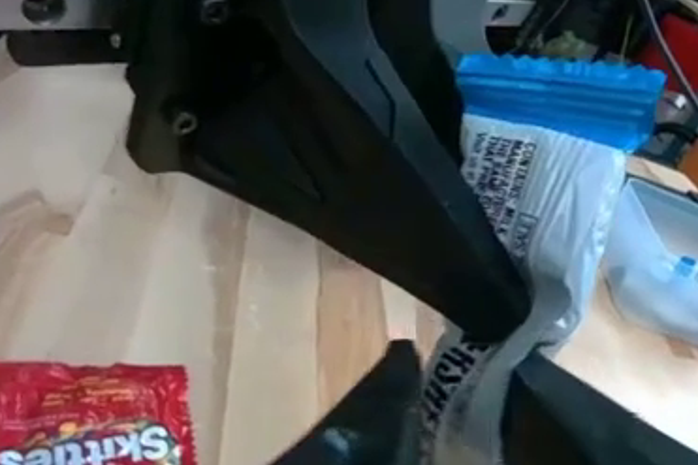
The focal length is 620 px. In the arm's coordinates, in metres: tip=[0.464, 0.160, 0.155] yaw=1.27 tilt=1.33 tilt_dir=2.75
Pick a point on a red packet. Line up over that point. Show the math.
Red packet: at (78, 432)
Where the gripper would land: (472, 373)
Gap right in the image ≈ -0.090 m
Gap up in the image ≈ 0.076 m, ignoring height (the point only appears below the landing spot because of the viewpoint)
Image right, in the arm's axes = (cos(yaw), sin(yaw)) = (cos(1.27), sin(1.27)) = (0.296, 0.955)
Image up, in the arm's axes = (-sin(yaw), cos(yaw)) = (-0.955, 0.296)
Move = gap right × image right + gap up × image up = -0.090 × (0.296, 0.955) + 0.076 × (-0.955, 0.296) = (-0.099, -0.063) m
Goal = tip + move = (0.464, 0.160) + (-0.099, -0.063) = (0.365, 0.097) m
Length of the move = √((-0.099)² + (-0.063)²) = 0.117 m
Lined up already (within 0.02 m)? 0.117 ≥ 0.02, so no
